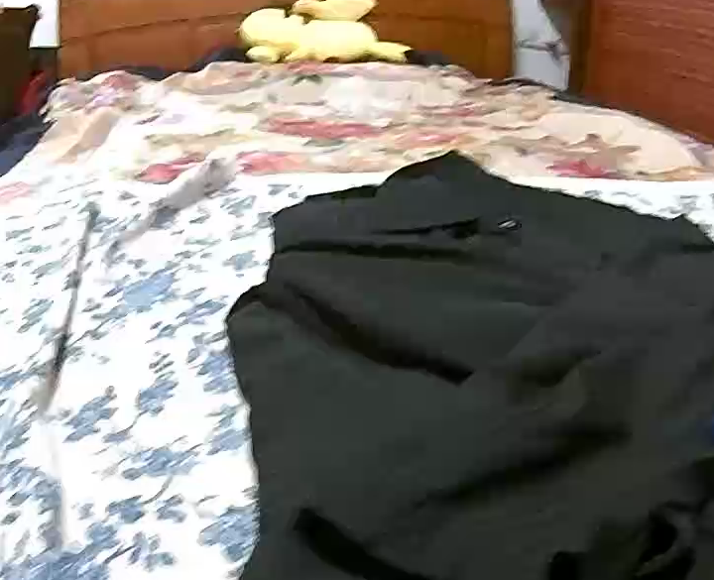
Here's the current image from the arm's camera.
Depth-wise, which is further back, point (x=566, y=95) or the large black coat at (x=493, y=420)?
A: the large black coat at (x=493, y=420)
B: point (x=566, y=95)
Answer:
B
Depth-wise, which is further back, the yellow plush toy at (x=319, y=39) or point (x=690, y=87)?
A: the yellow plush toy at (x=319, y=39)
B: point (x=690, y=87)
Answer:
A
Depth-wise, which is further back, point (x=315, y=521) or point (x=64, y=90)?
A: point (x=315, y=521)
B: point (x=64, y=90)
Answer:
B
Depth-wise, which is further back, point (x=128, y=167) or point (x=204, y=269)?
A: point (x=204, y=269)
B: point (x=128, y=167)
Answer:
B
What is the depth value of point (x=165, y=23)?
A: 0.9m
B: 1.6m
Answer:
B
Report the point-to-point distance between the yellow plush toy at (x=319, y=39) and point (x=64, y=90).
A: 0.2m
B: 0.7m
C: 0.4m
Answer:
B
